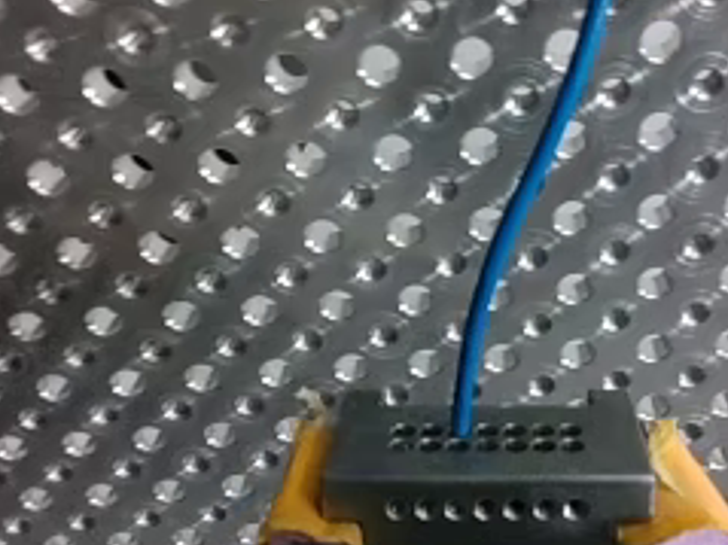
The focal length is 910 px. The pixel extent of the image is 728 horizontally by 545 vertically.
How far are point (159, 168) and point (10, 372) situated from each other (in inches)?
3.06

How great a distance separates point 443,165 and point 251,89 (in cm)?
4.5

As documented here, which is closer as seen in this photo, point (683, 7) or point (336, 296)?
point (683, 7)

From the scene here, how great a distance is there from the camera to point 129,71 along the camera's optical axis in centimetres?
20.8

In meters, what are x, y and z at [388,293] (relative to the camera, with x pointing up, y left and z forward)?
(-0.005, -0.006, 0.231)

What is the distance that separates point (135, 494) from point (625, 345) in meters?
0.149

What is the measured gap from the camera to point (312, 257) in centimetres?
22.8

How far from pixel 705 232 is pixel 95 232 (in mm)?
146

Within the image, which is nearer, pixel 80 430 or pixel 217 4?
pixel 217 4

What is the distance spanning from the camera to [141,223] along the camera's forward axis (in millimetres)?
228

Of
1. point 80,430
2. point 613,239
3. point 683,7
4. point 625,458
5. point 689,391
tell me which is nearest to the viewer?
point 625,458

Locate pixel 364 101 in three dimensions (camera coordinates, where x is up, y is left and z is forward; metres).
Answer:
(0.037, 0.000, 0.206)

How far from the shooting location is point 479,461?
0.112 m

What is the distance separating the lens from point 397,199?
0.712ft

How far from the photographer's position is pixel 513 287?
0.227m

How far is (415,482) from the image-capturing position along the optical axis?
0.110 metres

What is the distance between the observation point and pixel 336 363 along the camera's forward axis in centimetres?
24.4
